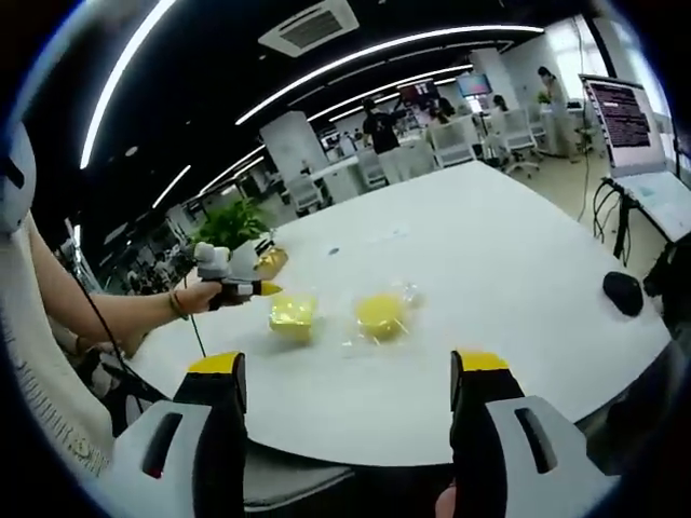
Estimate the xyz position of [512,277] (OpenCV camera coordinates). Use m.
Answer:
(0.304, 0.042, 0.340)

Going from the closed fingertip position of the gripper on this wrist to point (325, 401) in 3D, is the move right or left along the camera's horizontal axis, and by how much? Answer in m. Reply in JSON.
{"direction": "left", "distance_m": 0.046}

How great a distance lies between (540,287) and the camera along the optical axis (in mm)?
286

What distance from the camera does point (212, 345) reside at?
0.571 m

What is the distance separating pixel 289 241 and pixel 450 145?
2.373 meters

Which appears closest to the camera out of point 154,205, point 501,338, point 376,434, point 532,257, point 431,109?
point 376,434

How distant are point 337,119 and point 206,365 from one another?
6.259 meters

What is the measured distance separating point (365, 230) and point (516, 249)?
1.710ft

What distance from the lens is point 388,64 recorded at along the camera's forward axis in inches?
163.85

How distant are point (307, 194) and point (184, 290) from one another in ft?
11.077

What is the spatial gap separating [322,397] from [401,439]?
0.491 feet

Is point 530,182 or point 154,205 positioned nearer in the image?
point 530,182

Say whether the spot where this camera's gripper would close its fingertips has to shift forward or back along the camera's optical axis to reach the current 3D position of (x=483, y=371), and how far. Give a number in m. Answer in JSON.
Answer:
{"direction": "back", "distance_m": 0.050}

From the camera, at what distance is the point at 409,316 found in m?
0.392

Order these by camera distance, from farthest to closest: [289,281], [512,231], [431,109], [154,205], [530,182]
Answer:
[154,205], [431,109], [530,182], [289,281], [512,231]

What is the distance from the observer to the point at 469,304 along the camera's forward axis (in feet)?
1.142

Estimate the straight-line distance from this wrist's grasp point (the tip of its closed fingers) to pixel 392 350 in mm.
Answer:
247

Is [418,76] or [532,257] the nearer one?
[532,257]

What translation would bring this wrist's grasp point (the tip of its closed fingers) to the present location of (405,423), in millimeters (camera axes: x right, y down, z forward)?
(64, 162, 101)

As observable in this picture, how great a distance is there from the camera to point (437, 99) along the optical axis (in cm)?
267.8

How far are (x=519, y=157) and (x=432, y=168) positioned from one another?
1390 mm

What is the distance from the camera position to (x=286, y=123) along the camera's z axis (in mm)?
5001

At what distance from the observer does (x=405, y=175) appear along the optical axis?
2.926m

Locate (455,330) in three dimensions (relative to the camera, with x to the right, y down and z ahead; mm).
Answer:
(171, 120, 319)

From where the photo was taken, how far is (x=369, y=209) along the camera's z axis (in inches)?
38.88

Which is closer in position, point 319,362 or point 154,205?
point 319,362

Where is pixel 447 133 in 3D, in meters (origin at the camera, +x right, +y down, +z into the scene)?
(1.216, -1.483, 2.296)
